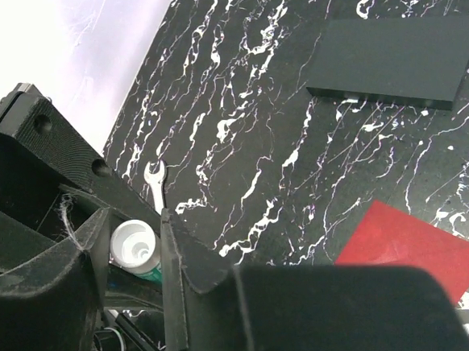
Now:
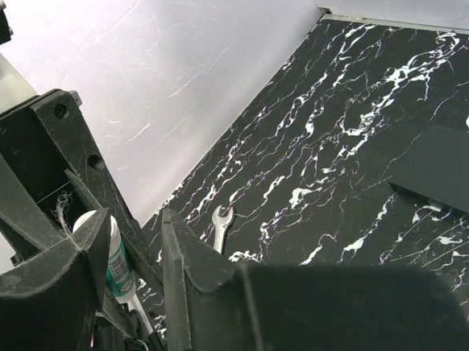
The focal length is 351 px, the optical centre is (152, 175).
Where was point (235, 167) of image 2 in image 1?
[153, 118]
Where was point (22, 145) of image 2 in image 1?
moved
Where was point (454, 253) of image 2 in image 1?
[380, 137]
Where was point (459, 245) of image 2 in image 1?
[382, 127]
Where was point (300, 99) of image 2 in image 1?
[198, 31]
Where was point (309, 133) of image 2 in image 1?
[217, 62]
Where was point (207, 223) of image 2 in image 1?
[141, 184]
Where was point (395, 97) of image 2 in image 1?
[287, 5]
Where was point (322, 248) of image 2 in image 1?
[262, 171]
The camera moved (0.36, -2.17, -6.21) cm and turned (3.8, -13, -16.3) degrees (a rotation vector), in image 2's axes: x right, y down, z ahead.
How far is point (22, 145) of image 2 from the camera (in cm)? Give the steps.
In image 1: it moved, so can't triangulate
Depth ~ 19.1 cm
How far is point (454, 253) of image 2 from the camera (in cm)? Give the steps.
In image 1: (380, 137)
Lens distortion: too large to triangulate
Depth ~ 40.8 cm
